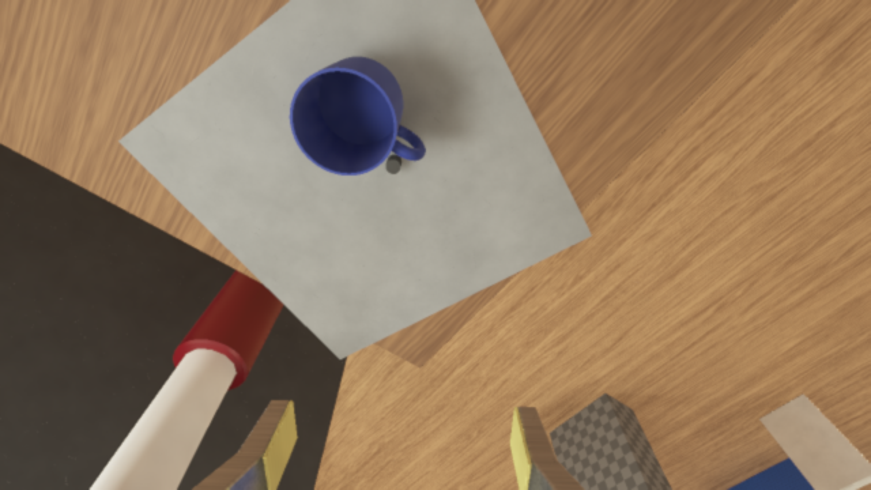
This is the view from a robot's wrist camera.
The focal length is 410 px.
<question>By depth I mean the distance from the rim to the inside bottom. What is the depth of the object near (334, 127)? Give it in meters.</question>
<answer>~0.076 m.</answer>
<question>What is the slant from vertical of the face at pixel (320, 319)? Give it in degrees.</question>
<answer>~90°.</answer>
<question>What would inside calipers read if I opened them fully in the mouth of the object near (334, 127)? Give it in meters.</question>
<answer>~0.074 m.</answer>
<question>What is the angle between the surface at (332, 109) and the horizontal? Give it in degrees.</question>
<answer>~0°.</answer>
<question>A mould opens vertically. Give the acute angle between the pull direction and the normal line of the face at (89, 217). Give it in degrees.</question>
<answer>~90°.</answer>
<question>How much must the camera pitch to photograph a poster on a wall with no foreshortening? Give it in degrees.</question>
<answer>~60°.</answer>
